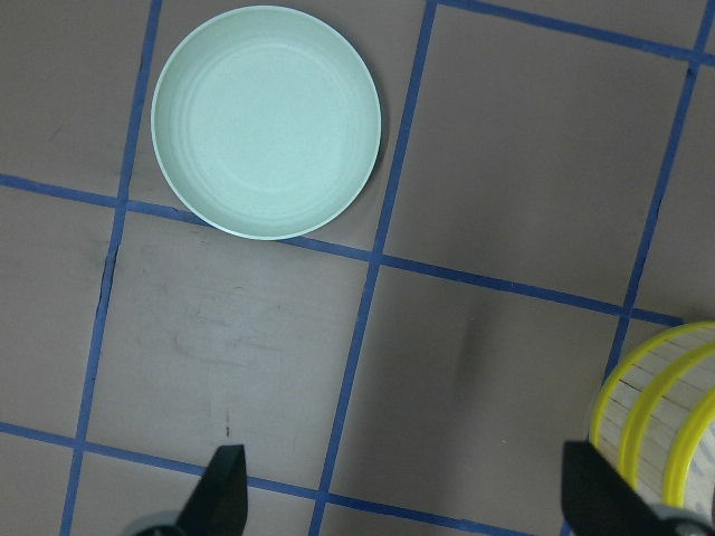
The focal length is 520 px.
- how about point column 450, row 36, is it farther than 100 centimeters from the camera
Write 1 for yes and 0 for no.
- 0
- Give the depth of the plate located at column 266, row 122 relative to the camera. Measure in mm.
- About 472 millimeters.
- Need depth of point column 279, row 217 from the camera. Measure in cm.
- Point column 279, row 217 sits about 47.6 centimeters away.
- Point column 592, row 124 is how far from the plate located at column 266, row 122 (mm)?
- Roughly 299 millimeters.
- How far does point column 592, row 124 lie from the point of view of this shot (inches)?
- Maybe 18.7 inches.
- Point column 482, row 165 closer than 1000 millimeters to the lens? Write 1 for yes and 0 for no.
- 1
